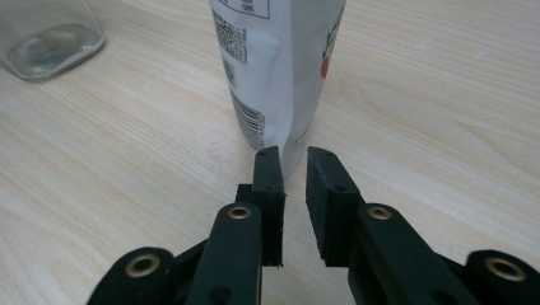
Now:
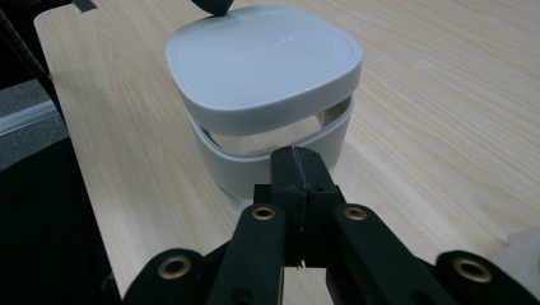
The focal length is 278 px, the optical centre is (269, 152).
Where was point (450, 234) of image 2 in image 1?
[217, 84]
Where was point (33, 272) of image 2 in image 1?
out of view
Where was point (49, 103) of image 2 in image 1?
out of view
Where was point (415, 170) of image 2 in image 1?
[187, 47]
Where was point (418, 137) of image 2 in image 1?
[190, 23]
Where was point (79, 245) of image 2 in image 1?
out of view
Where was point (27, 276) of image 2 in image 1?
out of view
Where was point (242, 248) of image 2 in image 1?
on the gripper
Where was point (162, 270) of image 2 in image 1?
on the gripper
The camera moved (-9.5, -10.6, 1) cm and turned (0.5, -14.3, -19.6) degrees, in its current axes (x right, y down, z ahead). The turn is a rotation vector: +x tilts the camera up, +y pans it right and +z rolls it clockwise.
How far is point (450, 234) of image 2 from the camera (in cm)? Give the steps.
Match in image 1: (217, 84)
Lens distortion: small
Without the rotation = (217, 84) rotated by (-0.5, 14.3, 19.6) degrees = (311, 85)
Shift in y = 85 - 234 = -149 px
Pixels from centre = 85 - 152 = -67 px
Depth = (focal length * move down - pixels from centre * move ahead) / shift = (278 * (-10.6) - (-67) * 1) / (-149) = (-2946.8 - (-67)) / (-149) = -2879.8 / (-149) = 19.3 cm
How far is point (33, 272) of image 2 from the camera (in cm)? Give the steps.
Match in image 1: out of view, so can't triangulate
Depth ≈ 26.0 cm
